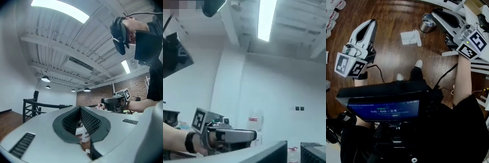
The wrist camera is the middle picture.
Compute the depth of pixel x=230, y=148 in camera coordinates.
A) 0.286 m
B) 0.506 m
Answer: A) 0.286 m
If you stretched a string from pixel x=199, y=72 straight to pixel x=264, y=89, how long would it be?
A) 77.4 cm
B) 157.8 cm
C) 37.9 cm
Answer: B) 157.8 cm
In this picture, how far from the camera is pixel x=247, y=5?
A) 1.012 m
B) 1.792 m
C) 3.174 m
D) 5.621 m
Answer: B) 1.792 m
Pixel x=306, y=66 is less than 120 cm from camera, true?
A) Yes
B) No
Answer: B) No
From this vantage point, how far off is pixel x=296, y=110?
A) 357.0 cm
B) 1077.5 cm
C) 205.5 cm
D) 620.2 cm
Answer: C) 205.5 cm
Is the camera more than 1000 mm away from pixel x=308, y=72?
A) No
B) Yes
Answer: B) Yes
